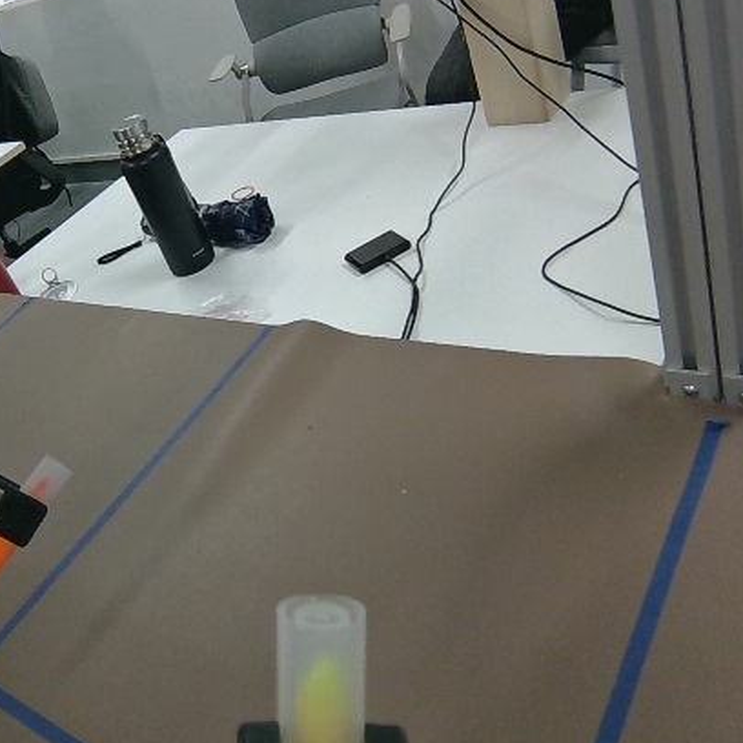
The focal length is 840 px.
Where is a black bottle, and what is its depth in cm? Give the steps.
Location: (166, 203)
Edge pixels: (125, 121), (200, 269)
Span in the image = √((200 - 125)² + (269 - 121)²) = 166 px
Real span ≈ 23.1 cm
Depth = focal length · real span / span in the image = 840 · 23.1 / 166 = 116.9 cm
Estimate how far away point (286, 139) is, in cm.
149.9
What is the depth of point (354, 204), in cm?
119.2
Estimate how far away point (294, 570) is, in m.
0.56
